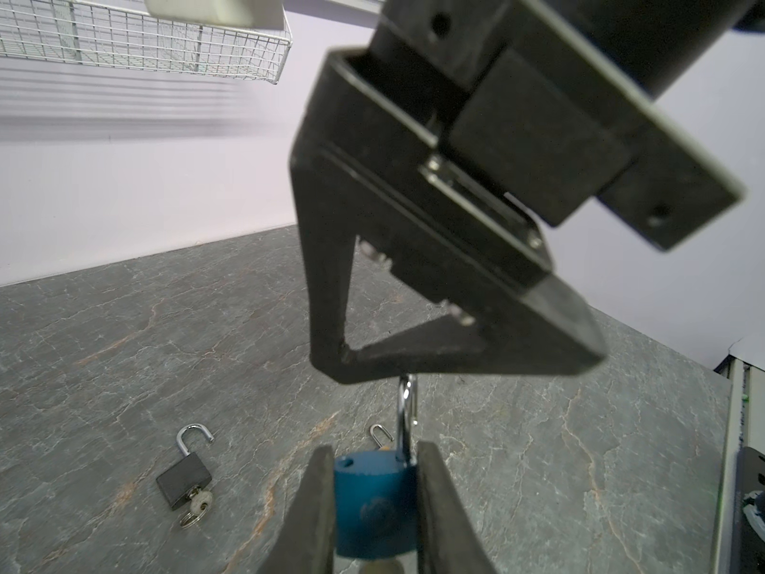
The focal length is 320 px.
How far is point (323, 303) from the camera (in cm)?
8.2
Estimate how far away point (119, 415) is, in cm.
30.9
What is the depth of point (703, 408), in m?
0.42
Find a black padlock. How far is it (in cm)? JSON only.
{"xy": [186, 479], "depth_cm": 26.2}
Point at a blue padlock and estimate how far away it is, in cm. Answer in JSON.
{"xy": [374, 475], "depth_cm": 7.9}
